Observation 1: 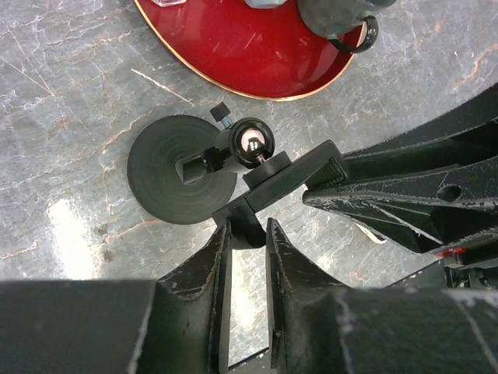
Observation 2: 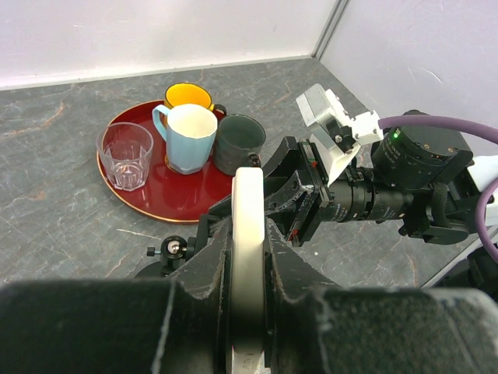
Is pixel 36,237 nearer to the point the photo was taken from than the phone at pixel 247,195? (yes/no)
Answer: no
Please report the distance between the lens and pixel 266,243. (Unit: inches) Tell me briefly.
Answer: 4.6 inches.
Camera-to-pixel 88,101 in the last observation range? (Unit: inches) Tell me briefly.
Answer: About 24.5 inches.
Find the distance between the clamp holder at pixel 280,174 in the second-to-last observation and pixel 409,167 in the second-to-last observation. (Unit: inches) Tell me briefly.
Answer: About 3.0 inches apart.
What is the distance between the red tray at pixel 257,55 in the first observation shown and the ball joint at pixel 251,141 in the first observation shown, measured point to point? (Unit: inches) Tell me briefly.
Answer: 9.3 inches or so.
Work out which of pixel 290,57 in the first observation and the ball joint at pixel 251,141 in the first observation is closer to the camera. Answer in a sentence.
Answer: It's the ball joint at pixel 251,141 in the first observation.
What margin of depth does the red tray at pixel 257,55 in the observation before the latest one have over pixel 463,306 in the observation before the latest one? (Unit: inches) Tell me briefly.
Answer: Roughly 12.6 inches farther from the camera.
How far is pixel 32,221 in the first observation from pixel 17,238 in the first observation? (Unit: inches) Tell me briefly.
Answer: Roughly 0.7 inches.
